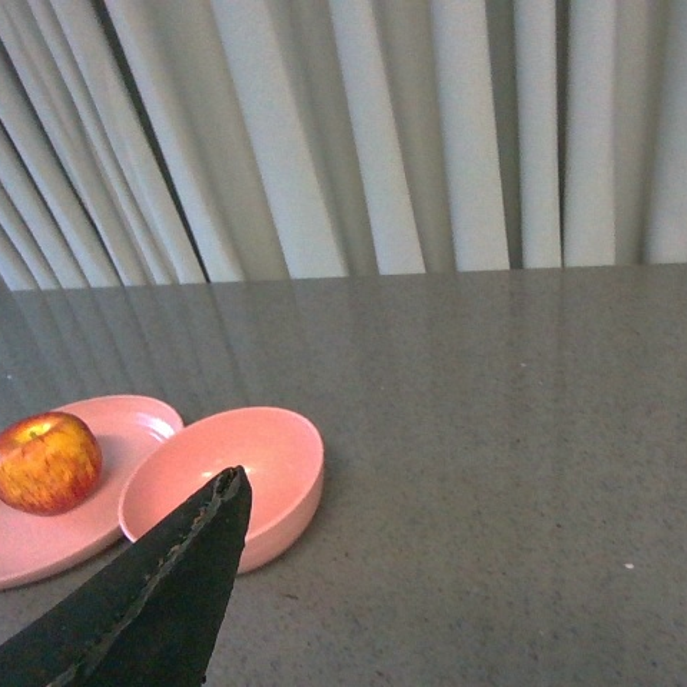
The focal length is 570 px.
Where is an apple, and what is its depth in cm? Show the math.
Position in the image: (43, 461)
Endpoints: (17, 423), (72, 505)
Span in pixels = sqrt((72 - 17)^2 + (505 - 423)^2) = 99 px
Actual span ≈ 7.2 cm
Depth = focal length * actual span / span in pixels = 570 * 7.2 / 99 = 41.5 cm
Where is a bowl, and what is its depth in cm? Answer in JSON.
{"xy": [276, 475], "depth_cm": 42.4}
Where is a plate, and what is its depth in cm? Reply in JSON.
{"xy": [2, 560], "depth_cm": 39.7}
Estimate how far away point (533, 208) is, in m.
0.66
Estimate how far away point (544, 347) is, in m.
0.56
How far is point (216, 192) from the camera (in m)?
0.72
